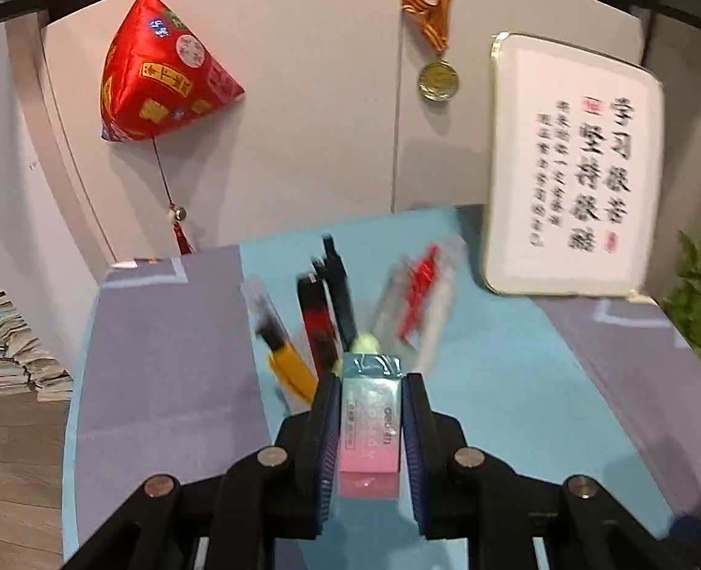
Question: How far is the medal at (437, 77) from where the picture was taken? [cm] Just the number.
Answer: 49.3

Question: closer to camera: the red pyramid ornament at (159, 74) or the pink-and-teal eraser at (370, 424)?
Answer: pink-and-teal eraser

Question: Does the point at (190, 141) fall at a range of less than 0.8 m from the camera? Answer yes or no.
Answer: Yes.

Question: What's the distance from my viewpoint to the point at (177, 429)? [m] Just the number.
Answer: 0.241

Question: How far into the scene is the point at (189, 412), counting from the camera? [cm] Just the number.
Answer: 25.2

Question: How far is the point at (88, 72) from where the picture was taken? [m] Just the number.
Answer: 0.366

